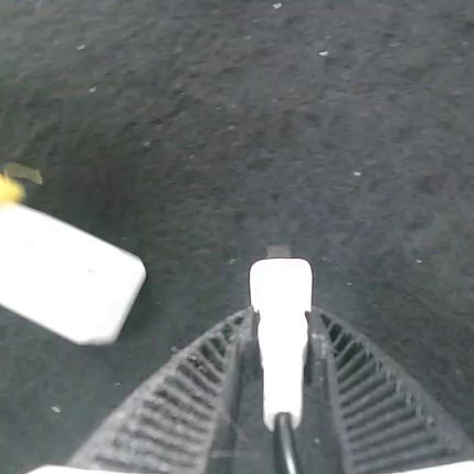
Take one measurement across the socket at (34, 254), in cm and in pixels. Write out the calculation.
Physical size ~ 3.2 cm
Edge pixels: (3, 305), (57, 219)
Size in pixels = sqrt((57 - 3)**2 + (305 - 219)**2) = 102 px
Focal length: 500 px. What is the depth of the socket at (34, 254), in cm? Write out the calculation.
Distance = focal length * physical size / size in pixels = 500 * 3.2 / 102 = 15.7 cm
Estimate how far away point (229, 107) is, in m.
0.18
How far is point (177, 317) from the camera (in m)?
0.17
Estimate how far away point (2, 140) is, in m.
0.19
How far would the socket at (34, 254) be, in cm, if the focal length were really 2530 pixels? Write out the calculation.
Distance = focal length * physical size / size in pixels = 2530 * 3.2 / 102 = 79.4 cm
